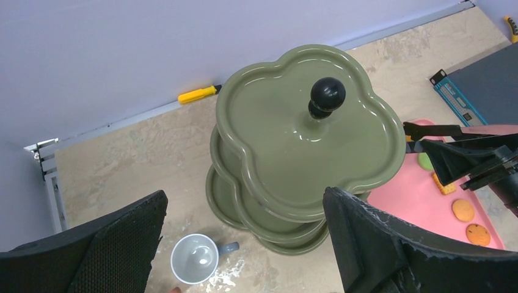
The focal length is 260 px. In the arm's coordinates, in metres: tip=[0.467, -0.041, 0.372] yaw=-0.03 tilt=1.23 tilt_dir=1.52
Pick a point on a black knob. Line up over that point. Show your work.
Black knob: at (328, 90)
Where the gripper would land: (246, 238)
Offset right in the picture ≈ 0.065 m
Offset up in the picture ≈ 0.097 m
Picture right, in the arm's axes = (cos(yaw), sin(yaw)) = (cos(-0.03), sin(-0.03)) = (1.000, -0.030)
Picture up, in the arm's axes = (-sin(yaw), cos(yaw)) = (0.030, 1.000)
Move = offset right × picture right + offset up × picture up = 0.065 × (1.000, -0.030) + 0.097 × (0.030, 1.000) = (0.068, 0.095) m
New position = tip + move = (0.467, -0.041) + (0.068, 0.095) = (0.535, 0.054) m
Distance to move = √(0.068² + 0.095²) = 0.117 m
Lined up before moving (within 0.02 m)? 0.117 ≥ 0.02, so no
